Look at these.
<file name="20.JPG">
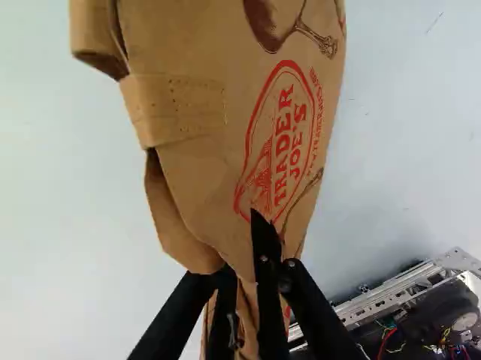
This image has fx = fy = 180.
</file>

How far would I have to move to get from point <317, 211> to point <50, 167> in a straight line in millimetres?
606 mm

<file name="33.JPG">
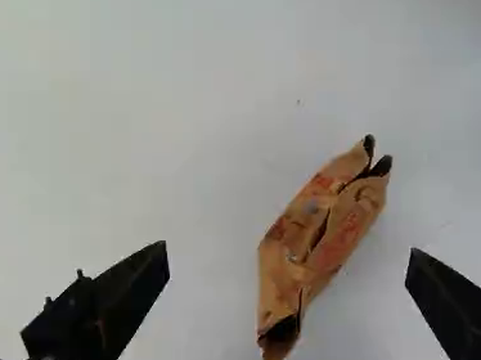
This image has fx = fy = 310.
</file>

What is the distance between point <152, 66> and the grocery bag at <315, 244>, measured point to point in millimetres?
691 mm

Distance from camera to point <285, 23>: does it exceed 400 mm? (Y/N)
Y

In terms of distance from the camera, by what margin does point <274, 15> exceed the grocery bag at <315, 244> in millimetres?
380 mm

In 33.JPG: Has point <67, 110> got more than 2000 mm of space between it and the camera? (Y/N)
N

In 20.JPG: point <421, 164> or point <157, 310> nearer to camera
point <421, 164>

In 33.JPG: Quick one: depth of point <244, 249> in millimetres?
797 mm

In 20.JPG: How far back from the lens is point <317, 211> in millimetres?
412 mm

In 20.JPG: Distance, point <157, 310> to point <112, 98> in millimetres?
583 mm

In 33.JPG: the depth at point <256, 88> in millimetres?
840 mm

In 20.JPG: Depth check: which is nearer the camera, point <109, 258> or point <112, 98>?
point <112, 98>

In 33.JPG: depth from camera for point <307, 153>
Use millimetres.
798 mm

